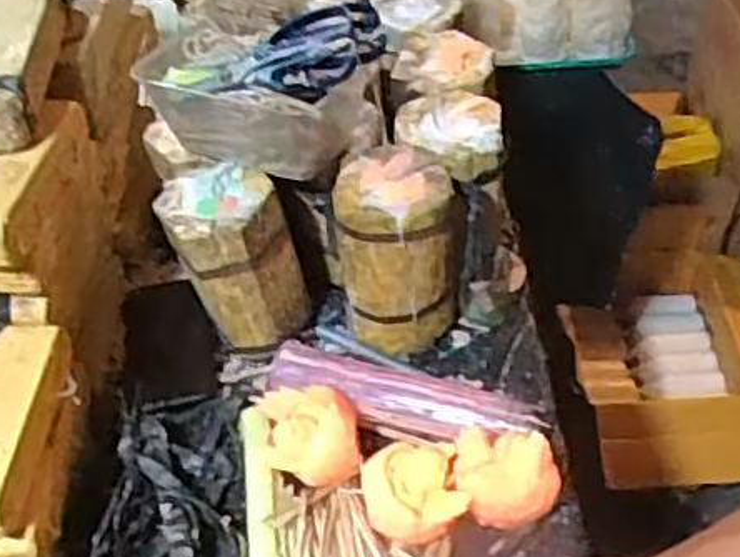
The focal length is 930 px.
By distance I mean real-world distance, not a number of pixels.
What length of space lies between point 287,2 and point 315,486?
420 mm

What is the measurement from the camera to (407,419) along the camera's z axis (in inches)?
28.27

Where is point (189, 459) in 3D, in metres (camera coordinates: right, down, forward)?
(-0.136, 0.136, 0.709)

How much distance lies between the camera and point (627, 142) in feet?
3.869

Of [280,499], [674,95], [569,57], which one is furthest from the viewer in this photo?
[674,95]

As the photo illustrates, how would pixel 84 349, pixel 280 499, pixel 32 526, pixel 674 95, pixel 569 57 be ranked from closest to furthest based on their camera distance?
pixel 32 526 → pixel 280 499 → pixel 84 349 → pixel 569 57 → pixel 674 95

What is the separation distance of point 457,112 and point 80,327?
1.153 feet

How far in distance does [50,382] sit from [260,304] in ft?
0.563

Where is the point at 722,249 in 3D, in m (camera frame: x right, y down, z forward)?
(0.639, -0.053, 1.674)

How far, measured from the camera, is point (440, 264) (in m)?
0.736

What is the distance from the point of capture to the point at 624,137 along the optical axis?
1.175 m

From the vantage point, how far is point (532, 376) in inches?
30.20

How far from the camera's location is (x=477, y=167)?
0.751 metres

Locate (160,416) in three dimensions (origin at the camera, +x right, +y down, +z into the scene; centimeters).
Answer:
(-16.6, 10.9, 75.1)

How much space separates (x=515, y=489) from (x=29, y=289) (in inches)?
14.50

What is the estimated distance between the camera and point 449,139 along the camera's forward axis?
2.457ft

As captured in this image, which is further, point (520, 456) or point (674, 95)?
point (674, 95)

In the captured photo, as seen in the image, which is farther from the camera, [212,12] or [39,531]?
[212,12]

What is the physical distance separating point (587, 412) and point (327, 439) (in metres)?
0.803

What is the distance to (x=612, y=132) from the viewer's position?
3.847 feet

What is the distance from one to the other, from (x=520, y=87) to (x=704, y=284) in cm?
71.0

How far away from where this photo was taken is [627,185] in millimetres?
1235

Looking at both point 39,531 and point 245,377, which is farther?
point 245,377
